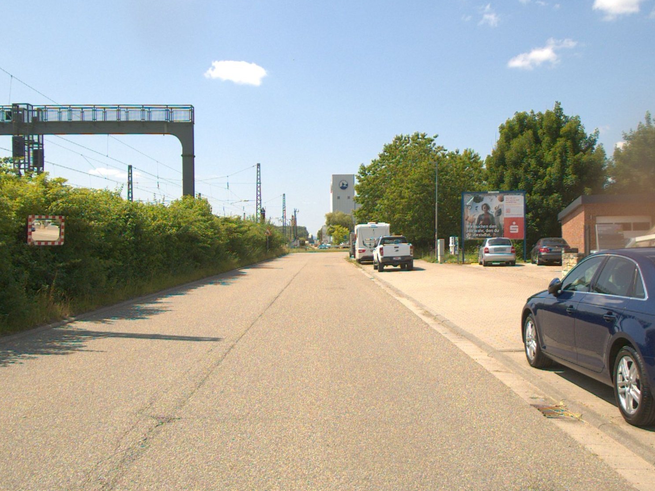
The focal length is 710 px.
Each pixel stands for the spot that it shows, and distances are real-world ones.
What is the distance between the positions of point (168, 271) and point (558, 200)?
26858 millimetres

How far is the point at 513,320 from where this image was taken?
13.4m

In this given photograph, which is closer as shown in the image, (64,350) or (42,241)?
(64,350)

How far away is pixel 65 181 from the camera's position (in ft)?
48.6

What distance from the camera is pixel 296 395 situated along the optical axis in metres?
7.13

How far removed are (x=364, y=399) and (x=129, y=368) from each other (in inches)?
125

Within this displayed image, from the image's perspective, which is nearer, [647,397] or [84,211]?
[647,397]

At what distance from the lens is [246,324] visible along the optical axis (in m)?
13.3

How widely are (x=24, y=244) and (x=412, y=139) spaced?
47821 millimetres

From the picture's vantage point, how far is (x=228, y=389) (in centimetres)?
744

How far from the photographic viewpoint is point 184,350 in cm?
999

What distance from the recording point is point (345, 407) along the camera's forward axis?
263 inches

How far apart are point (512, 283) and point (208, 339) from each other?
13.8 meters

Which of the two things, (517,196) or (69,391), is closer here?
(69,391)

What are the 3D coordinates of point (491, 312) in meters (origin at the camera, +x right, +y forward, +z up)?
(3.45, 14.98, -1.34)

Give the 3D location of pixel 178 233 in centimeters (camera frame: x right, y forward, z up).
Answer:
(-540, 2595, 41)

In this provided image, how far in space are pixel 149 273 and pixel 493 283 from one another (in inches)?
430

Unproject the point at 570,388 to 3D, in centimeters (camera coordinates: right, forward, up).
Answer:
(254, 744, -143)

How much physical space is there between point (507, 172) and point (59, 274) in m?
36.8

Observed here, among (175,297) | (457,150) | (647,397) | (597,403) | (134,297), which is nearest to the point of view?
(647,397)

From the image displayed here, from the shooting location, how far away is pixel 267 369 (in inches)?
339

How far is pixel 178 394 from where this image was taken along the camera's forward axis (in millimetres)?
7176

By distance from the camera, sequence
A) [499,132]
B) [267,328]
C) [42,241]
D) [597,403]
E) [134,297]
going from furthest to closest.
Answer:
[499,132], [134,297], [42,241], [267,328], [597,403]
